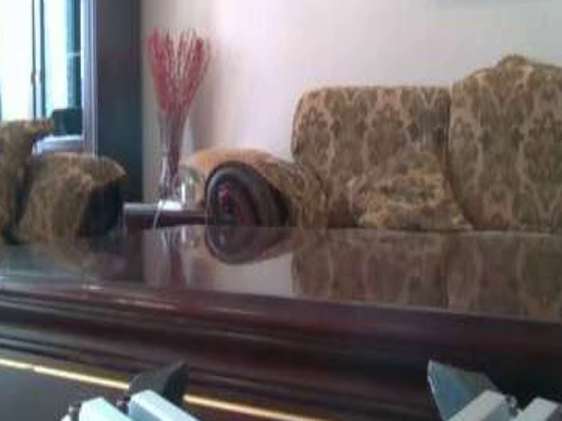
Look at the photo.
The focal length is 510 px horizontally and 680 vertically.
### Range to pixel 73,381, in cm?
Around 68.2 centimetres

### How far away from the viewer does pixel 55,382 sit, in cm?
Around 69.4 centimetres

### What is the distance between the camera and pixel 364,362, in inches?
Around 20.8 inches

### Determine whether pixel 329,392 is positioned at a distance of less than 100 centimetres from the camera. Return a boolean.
True

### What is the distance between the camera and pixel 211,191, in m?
Around 1.930 metres

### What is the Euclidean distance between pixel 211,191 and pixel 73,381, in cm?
Around 126.8 centimetres

